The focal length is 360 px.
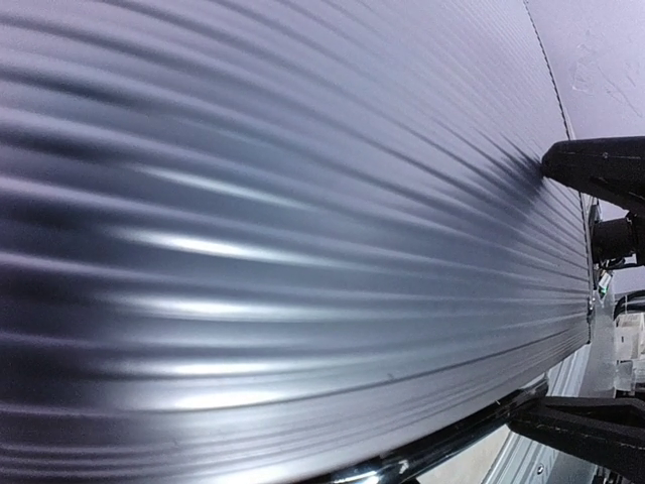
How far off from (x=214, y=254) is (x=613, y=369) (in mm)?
890

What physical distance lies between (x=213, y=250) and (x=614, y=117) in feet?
2.56

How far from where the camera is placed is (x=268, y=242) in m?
0.05

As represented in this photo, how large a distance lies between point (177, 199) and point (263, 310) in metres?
0.02

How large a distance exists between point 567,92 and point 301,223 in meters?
0.76

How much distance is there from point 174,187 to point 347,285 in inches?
1.20

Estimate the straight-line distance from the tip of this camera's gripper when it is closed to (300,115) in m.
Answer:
0.08

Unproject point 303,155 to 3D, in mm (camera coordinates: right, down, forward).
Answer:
(-3, -14, 55)

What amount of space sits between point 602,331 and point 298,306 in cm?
64.0

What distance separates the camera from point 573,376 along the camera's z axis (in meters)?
0.30

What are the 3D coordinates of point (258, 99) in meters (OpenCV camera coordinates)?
(-0.010, -0.022, 0.050)

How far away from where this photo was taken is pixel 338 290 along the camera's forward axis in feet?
0.18

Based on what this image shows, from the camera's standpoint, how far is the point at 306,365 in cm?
5.0

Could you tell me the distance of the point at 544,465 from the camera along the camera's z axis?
22.9cm

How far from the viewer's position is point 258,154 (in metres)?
0.05

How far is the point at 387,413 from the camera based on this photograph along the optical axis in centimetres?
5.8

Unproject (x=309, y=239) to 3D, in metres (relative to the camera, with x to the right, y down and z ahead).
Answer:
(-0.002, -0.001, 0.054)

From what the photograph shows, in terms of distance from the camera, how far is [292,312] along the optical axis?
0.166 ft

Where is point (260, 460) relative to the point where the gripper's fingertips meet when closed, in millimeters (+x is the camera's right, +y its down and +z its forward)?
(-10, -20, -51)

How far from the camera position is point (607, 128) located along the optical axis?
52.1 centimetres
